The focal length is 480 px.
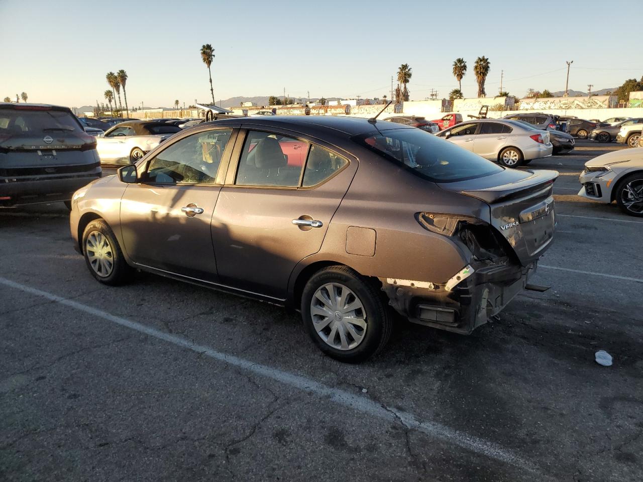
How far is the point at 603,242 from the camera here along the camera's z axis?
652 centimetres

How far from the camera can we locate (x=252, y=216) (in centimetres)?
368

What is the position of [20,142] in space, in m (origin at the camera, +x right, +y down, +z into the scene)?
(-4.58, -1.50, 7.24)

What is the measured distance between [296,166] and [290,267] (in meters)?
0.77

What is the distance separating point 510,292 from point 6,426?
332 cm

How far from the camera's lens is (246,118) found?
3992 mm

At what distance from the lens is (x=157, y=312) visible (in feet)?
14.4

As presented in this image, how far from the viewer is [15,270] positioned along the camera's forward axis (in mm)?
5641

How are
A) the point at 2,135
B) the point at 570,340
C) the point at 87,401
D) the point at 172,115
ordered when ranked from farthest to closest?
the point at 172,115, the point at 2,135, the point at 570,340, the point at 87,401

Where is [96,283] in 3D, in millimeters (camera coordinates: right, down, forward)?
(-2450, 467, 5168)

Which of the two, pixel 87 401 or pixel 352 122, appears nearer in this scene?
pixel 87 401

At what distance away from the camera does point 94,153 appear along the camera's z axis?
8344 millimetres

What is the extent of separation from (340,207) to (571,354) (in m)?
2.06

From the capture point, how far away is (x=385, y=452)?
8.43ft

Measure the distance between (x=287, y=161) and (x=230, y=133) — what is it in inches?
25.2

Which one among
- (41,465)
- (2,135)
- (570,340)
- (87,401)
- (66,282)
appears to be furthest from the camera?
(2,135)

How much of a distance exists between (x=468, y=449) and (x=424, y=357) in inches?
40.3

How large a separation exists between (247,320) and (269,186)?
1272 mm

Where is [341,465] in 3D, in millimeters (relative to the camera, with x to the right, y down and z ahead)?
(103, 1167, 2473)

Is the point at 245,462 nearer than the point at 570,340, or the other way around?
the point at 245,462

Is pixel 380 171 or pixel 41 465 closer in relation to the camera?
pixel 41 465

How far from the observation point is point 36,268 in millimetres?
5719

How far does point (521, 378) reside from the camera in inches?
128
